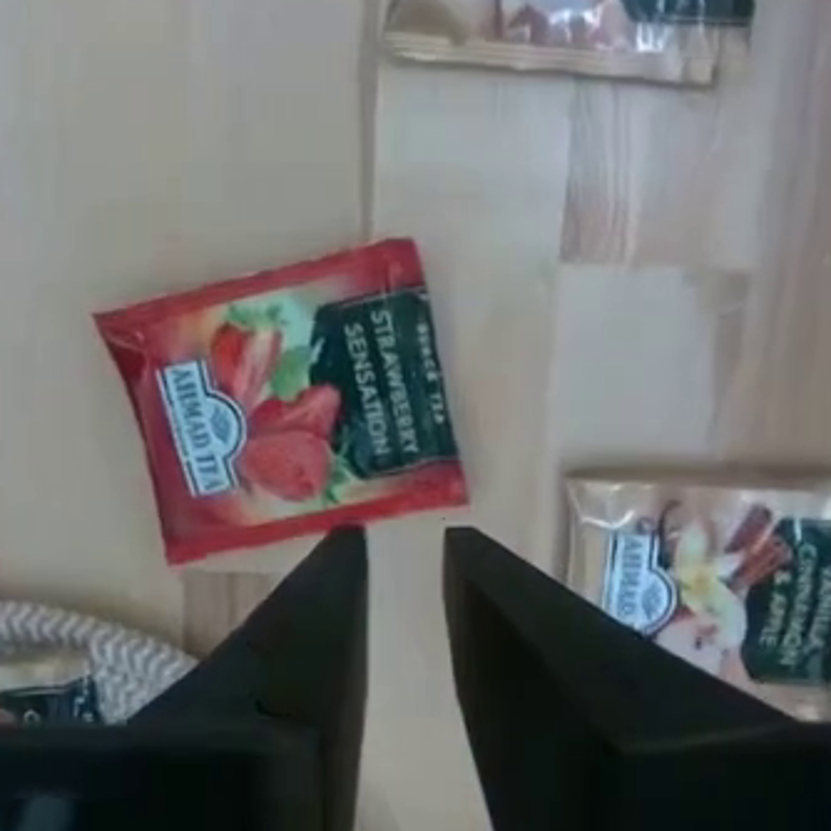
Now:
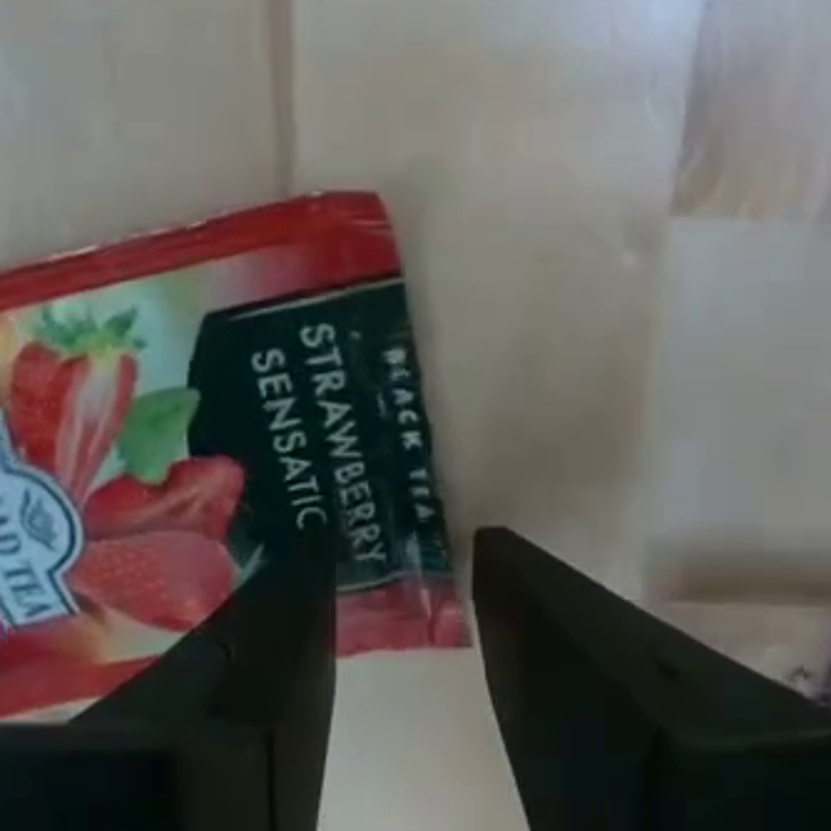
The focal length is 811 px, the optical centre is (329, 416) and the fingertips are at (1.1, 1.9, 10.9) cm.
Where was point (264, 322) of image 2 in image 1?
[352, 309]
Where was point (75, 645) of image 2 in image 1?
[233, 510]
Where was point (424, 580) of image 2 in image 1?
[440, 463]
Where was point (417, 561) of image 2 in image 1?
[436, 450]
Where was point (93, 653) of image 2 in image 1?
[243, 515]
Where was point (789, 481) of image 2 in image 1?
[630, 407]
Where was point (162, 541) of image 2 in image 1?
[291, 438]
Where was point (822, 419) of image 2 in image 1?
[642, 372]
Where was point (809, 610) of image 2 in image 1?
[647, 483]
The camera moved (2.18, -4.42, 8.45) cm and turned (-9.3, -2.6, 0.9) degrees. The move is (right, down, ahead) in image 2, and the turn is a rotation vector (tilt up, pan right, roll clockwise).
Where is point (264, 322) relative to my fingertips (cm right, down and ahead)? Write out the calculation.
Match in image 1: (352, 309)
Lens distortion: small
Corrected for the turn = (352, 309) rotated by (9.3, 2.6, -0.9) degrees = (388, 170)
Shift in y = 170 - 322 = -152 px
Pixels from centre = 170 - 416 = -246 px
Depth = (focal length * move down - pixels from centre * move ahead) / shift = (811 * (-4.42) - (-246) * 8.45) / (-152) = (-3584.62 - (-2078.7)) / (-152) = -1505.92 / (-152) = 9.9 cm
Right of the camera = (x - centre x) * depth / focal length = (264 - 329) * 9.9 / 811 = -0.8 cm
Down from the camera = (y - centre y) * depth / focal length = (322 - 416) * 9.9 / 811 = -1.1 cm
Offset = (right, down, depth) - fingertips = (-0.8, -1.1, 9.9) - (1.1, 1.9, 10.9) = (-1.9, -3.0, -1.0) cm
Between the fingers? no
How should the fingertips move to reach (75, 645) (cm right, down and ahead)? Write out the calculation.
Match in image 1: (233, 510)
Lens distortion: small
Corrected for the turn = (233, 510) rotated by (9.3, 2.6, -0.9) degrees = (271, 379)
Shift in y = 379 - 645 = -266 px
Pixels from centre = 379 - 416 = -37 px
Depth = (focal length * move down - pixels from centre * move ahead) / shift = (811 * (-4.42) - (-37) * 8.45) / (-266) = (-3584.62 - (-312.65)) / (-266) = -3271.97 / (-266) = 12.3 cm
Right of the camera = (x - centre x) * depth / focal length = (75 - 329) * 12.3 / 811 = -3.9 cm
Down from the camera = (y - centre y) * depth / focal length = (645 - 416) * 12.3 / 811 = 3.5 cm
Offset = (right, down, depth) - fingertips = (-3.9, 3.5, 12.3) - (1.1, 1.9, 10.9) = (-5.0, 1.6, 1.4) cm
Between the fingers? no
